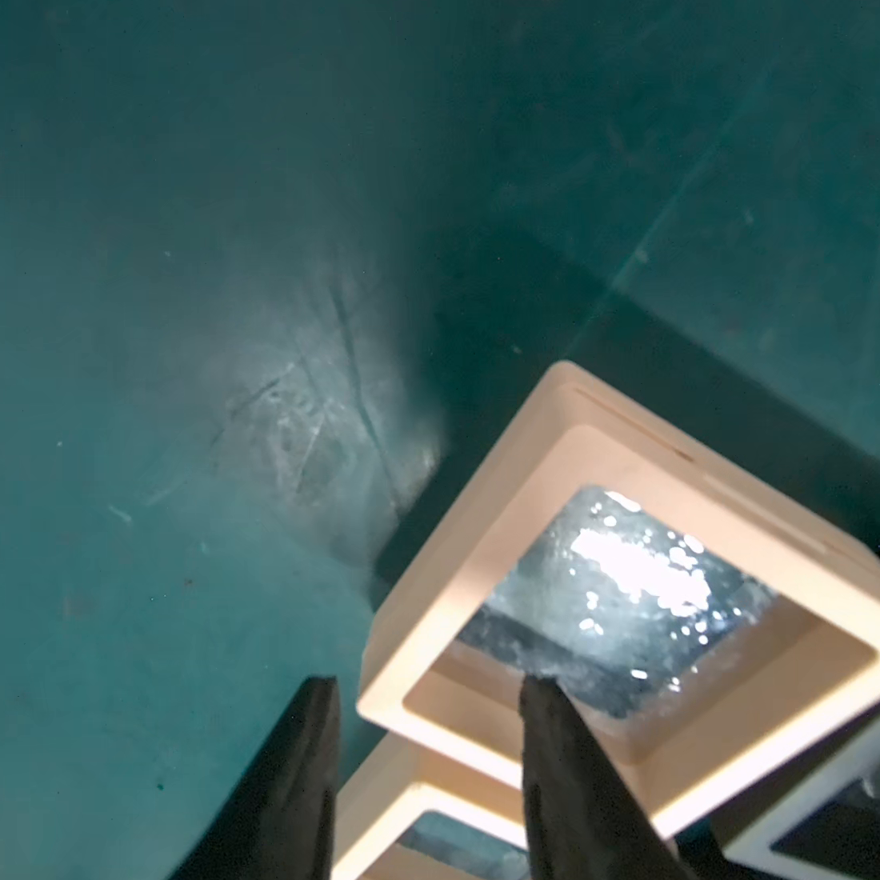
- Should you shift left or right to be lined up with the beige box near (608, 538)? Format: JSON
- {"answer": "right"}
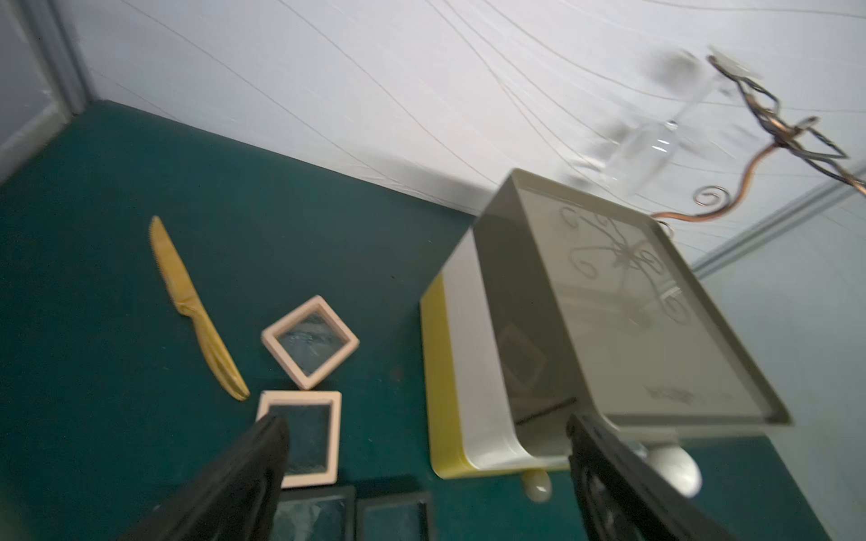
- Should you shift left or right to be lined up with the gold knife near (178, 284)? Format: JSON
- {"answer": "left"}
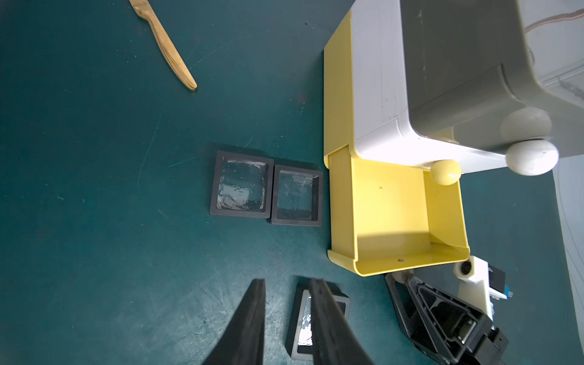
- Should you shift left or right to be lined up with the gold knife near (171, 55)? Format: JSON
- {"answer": "left"}
